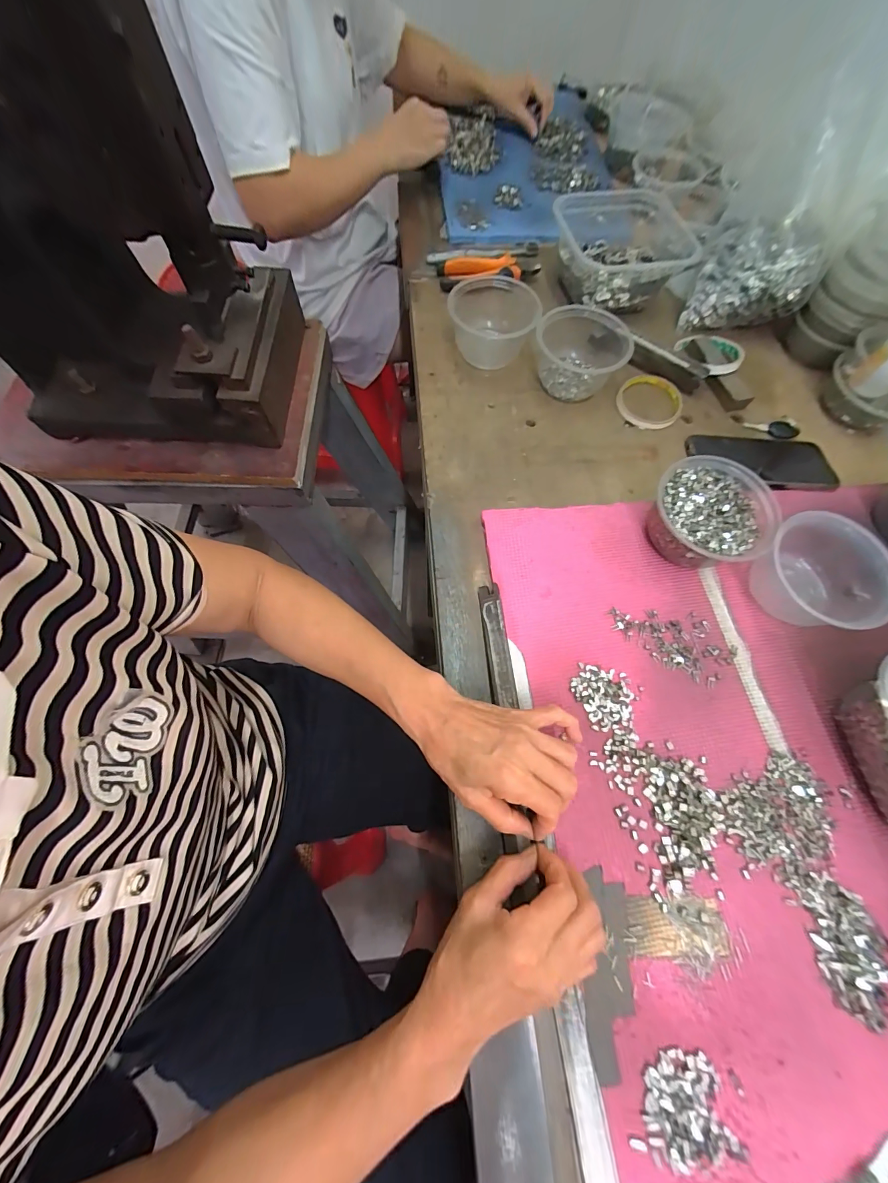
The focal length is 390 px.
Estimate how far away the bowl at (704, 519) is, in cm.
40.7
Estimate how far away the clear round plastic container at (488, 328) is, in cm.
51.0
